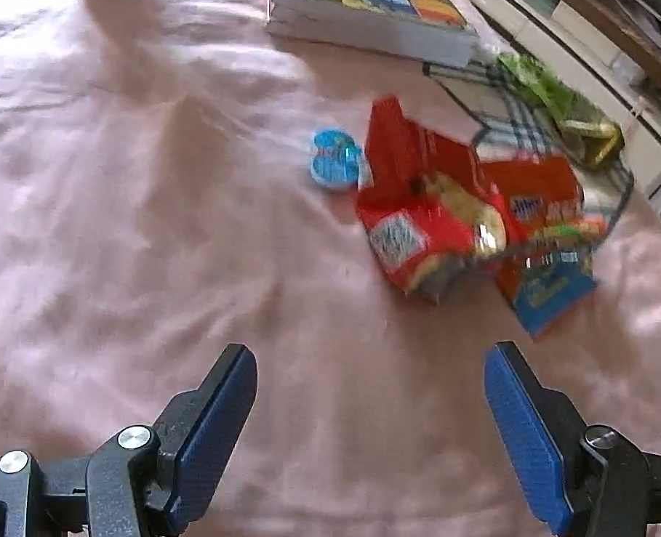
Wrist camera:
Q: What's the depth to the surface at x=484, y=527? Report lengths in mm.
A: 139 mm from the camera.
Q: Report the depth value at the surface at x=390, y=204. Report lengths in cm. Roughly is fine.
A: It's 17 cm away.
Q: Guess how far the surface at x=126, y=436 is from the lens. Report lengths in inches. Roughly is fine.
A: Depth: 3 in.
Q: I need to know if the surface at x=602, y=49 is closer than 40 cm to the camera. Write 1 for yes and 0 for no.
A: 0
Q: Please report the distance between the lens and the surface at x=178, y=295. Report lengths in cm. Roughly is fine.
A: It's about 16 cm away.
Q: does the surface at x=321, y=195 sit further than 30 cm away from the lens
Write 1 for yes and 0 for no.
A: 0
